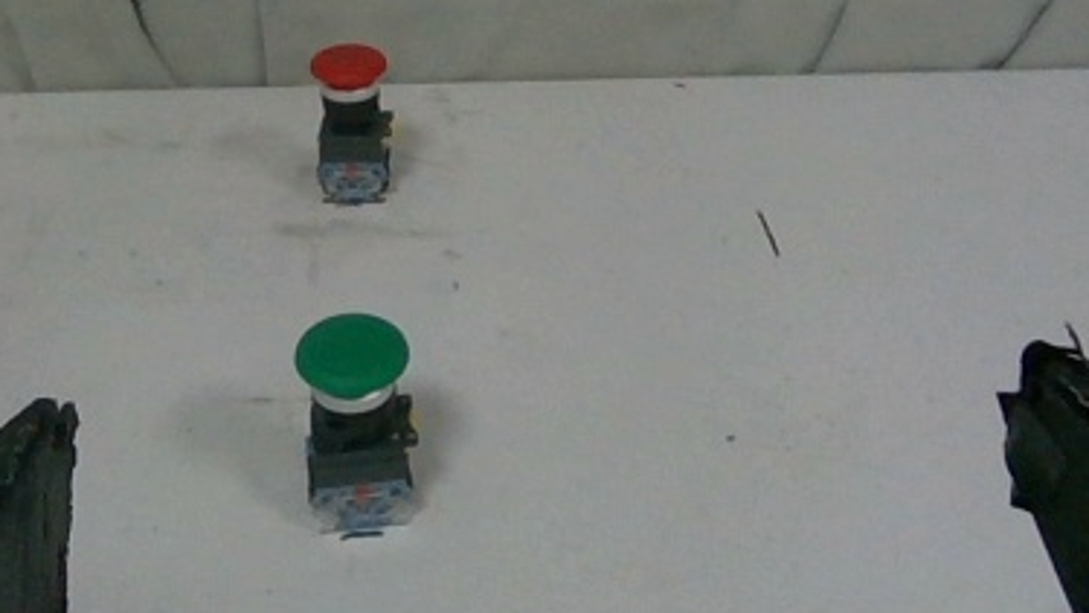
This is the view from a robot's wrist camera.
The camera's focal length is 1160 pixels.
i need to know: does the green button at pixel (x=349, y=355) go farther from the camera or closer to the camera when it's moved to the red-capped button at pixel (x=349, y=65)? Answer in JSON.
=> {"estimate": "farther"}
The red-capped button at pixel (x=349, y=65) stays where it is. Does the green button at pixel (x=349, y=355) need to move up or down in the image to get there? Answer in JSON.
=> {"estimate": "up"}
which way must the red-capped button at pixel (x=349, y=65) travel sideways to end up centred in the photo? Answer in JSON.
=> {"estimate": "right"}
